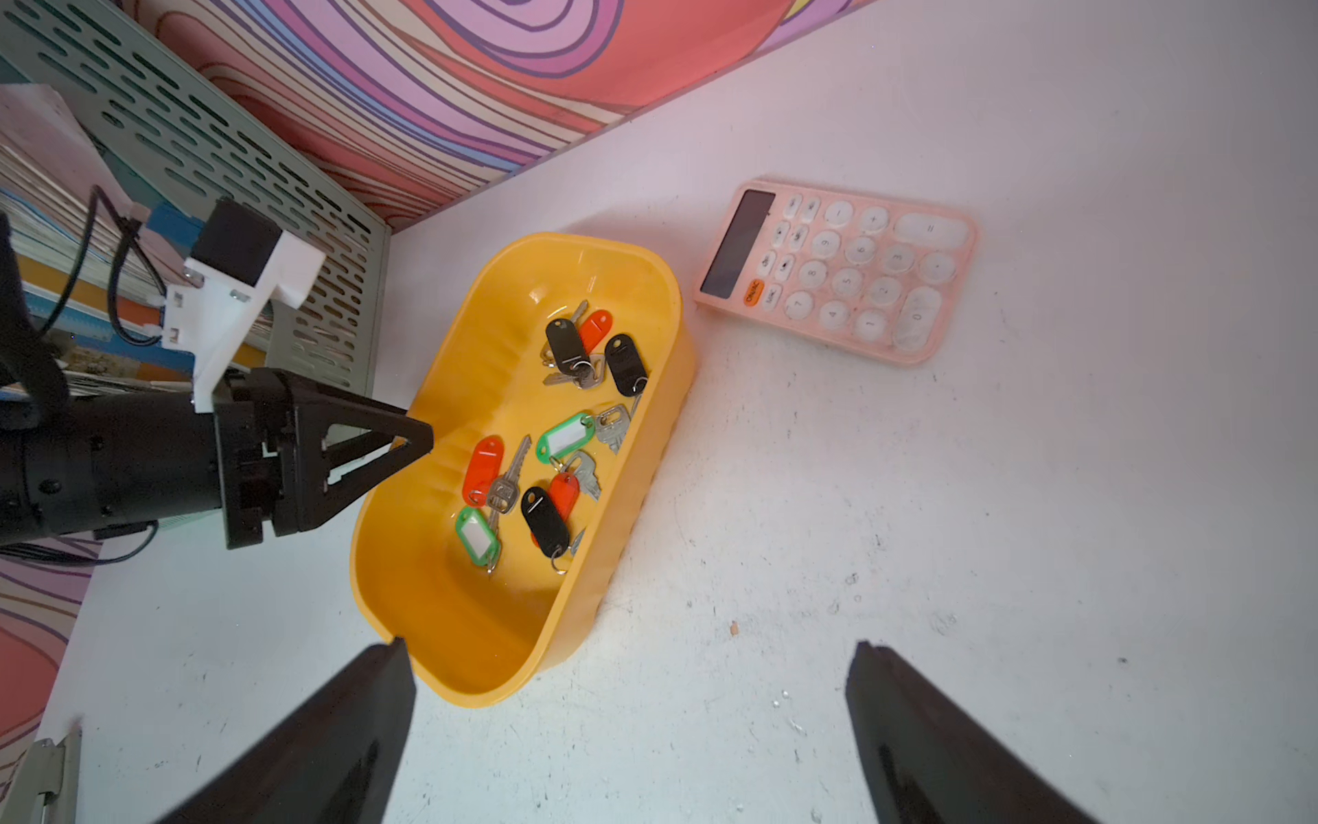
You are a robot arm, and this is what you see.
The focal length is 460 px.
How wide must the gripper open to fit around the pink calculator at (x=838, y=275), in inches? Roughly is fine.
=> Around 3 inches.
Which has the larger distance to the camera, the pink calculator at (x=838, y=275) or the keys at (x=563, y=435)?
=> The keys.
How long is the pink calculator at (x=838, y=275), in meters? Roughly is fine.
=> Around 0.14 meters.
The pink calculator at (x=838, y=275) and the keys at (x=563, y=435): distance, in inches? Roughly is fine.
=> Around 8 inches.
